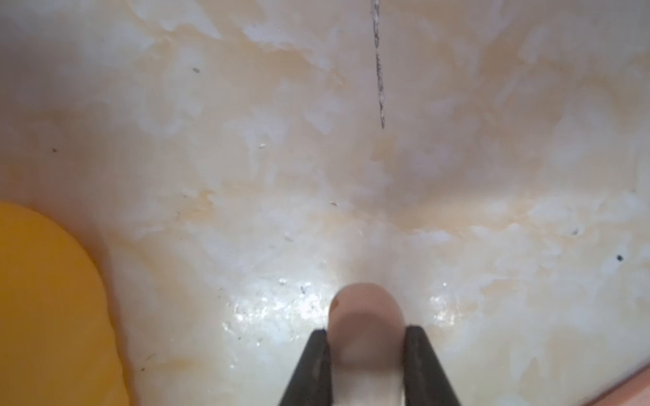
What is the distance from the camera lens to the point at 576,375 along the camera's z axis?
0.14m

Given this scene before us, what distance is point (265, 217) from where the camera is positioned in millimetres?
135

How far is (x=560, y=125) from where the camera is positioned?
0.361 feet

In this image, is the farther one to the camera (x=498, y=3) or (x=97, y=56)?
(x=97, y=56)

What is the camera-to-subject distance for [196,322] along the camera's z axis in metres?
0.15

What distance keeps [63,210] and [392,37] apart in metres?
0.14

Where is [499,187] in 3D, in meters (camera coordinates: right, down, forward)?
(0.069, -0.006, 0.120)

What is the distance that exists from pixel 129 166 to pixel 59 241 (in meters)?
0.04

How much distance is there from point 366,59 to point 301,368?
9.2 cm

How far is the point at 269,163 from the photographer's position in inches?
5.02

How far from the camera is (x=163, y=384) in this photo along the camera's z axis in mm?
165

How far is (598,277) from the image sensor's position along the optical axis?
12.7cm

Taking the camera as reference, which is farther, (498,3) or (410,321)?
(410,321)

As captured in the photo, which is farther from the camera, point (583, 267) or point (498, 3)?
point (583, 267)

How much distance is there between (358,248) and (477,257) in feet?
0.16

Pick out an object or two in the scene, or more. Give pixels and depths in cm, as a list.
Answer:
- pink knife (365,317): 9.2 cm

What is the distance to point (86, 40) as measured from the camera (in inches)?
4.75

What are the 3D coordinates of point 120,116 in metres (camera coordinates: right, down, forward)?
(-0.075, -0.031, 0.128)
